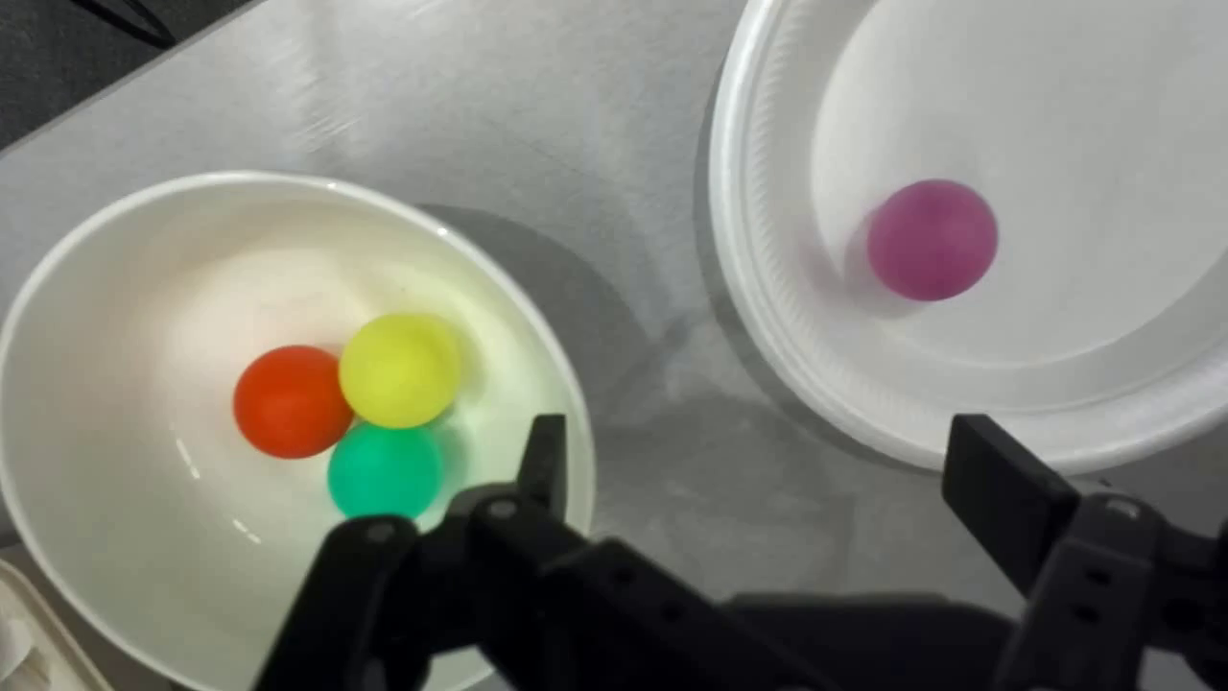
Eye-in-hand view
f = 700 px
How wide is the yellow ball at pixel (x=402, y=371) where the fingers would close on it? Use a full sentence.
=> The breadth of the yellow ball at pixel (x=402, y=371) is about 4.2 centimetres.
Judging from the image, how far is the orange ball at pixel (x=295, y=402) from the plate at pixel (x=1084, y=144)? Use a full sentence.
=> Measured in 3D, the distance from the orange ball at pixel (x=295, y=402) to the plate at pixel (x=1084, y=144) is 28.6 centimetres.
